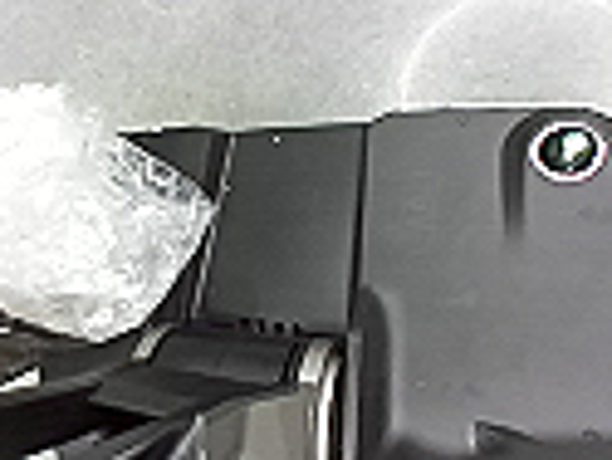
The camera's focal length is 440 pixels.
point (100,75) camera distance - 950 millimeters
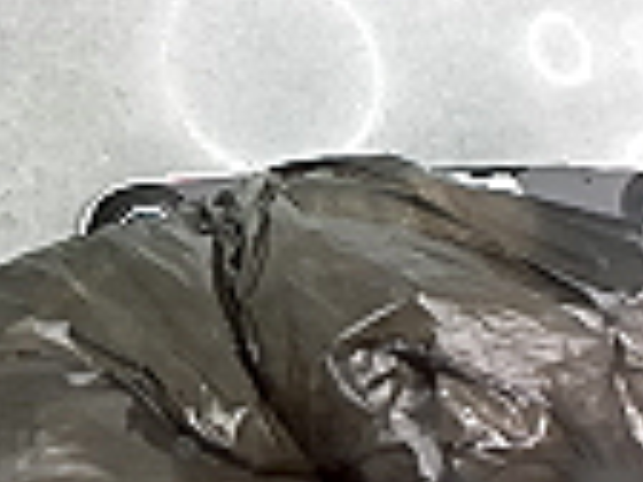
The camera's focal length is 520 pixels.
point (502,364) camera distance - 119 millimeters
